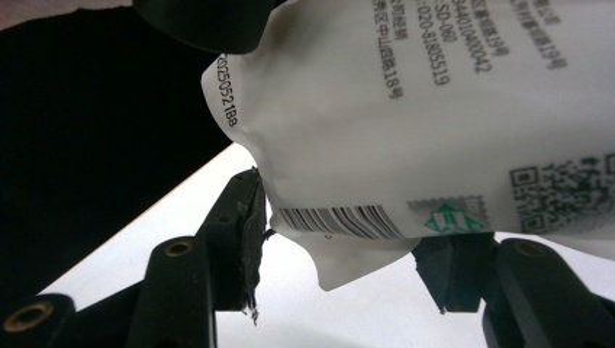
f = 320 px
The point at [240, 326] vs the point at [184, 212], which is nearer the lens?
The point at [240, 326].

In the actual world, the point at [168, 321] is how far from the point at [512, 334]? (Unit: millimeters)
~67 mm.

How far is the point at [454, 244] from the point at [376, 309]? (Unit: millimeters)
~128 mm.

Compare the depth of the point at [376, 309] and the point at [119, 306]. Which is farther?
The point at [376, 309].

Tell me how far into the scene the point at [512, 334] sits, measured from the camera. (Unit: millimeters)
~65 mm.

How far are the point at [119, 306] and the point at [184, 212] from each other? (Unit: millimeters)
~320 mm.

How much distance separates the camera from the point at [454, 244]? (Unit: millimeters)
~74 mm.

